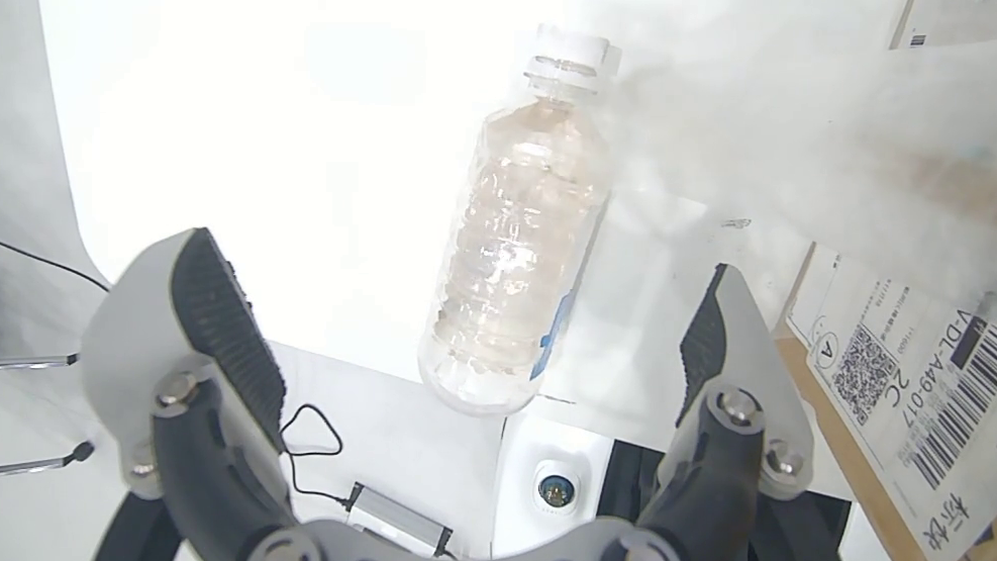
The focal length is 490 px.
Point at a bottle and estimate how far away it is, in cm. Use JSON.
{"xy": [534, 197], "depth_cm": 19.9}
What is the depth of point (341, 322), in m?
0.32
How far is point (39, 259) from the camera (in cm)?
128.6
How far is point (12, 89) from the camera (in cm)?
110.3
